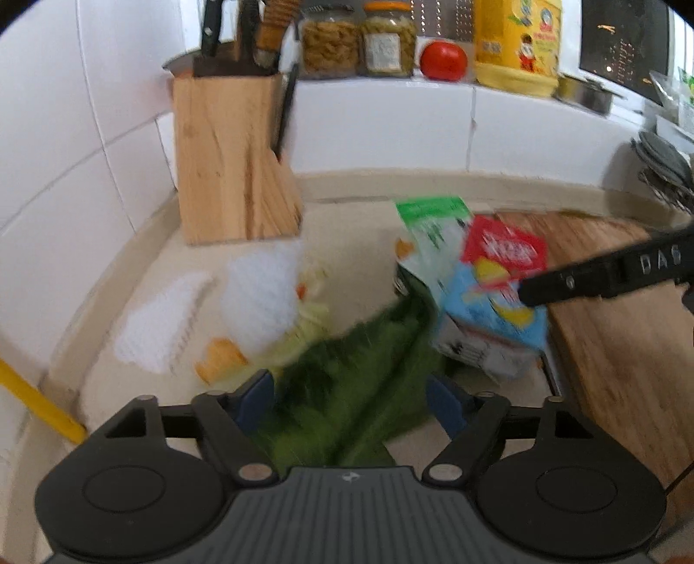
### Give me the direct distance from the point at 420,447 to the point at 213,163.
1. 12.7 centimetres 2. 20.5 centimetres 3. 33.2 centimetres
3

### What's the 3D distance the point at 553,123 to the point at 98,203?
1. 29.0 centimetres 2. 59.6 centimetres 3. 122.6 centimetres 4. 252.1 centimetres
2

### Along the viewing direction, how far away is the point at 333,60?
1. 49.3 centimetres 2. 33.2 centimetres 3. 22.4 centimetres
2

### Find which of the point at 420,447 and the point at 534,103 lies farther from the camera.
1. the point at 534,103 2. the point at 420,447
1

